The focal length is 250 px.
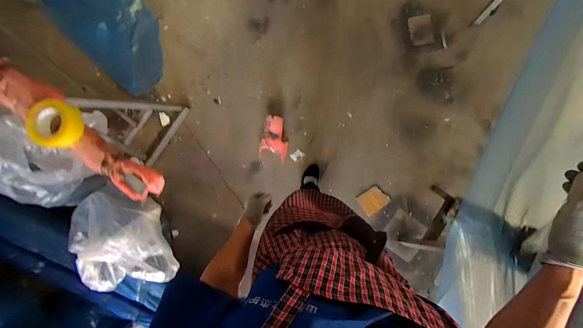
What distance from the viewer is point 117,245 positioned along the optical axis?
110.4 centimetres

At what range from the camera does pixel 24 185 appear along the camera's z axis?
1014 mm

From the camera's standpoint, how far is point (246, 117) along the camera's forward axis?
57.08 inches

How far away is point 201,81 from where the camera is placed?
147.2 centimetres

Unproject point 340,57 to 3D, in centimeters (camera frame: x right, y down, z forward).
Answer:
(28.0, -61.0, 143.8)

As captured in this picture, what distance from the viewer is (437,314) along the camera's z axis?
28.8 centimetres

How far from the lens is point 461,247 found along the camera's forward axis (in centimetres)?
72.9

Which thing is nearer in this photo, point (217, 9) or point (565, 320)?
point (565, 320)

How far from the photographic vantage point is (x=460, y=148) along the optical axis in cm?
142.0

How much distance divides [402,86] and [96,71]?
177.0 cm

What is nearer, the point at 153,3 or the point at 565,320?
the point at 565,320

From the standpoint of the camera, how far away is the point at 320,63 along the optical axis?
1411 mm

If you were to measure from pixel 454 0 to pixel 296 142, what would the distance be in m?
1.183

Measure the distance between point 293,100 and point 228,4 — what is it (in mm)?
691

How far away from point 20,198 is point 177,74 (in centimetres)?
90.9

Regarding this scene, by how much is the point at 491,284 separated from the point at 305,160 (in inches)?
37.43

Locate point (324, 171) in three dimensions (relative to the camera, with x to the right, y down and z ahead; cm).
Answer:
(18.9, 4.4, 144.2)

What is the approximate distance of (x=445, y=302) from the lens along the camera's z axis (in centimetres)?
80.7

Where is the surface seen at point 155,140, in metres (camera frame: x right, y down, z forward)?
(-0.804, -0.141, 1.480)

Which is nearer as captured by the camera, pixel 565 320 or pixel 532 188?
pixel 565 320

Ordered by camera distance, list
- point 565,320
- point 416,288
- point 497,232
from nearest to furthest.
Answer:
point 565,320 < point 497,232 < point 416,288

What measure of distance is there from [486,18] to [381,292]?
5.631 feet

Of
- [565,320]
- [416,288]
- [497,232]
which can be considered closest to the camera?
[565,320]
